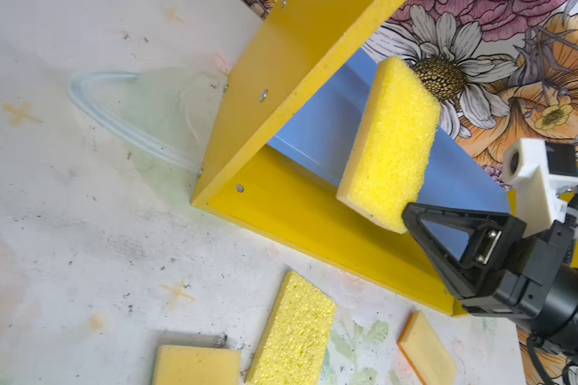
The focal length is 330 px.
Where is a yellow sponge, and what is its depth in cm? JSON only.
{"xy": [385, 169], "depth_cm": 26.7}
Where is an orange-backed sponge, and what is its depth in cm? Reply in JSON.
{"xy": [430, 360], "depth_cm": 49.8}
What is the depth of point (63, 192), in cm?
26.8
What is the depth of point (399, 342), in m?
0.483
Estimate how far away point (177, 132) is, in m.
0.355
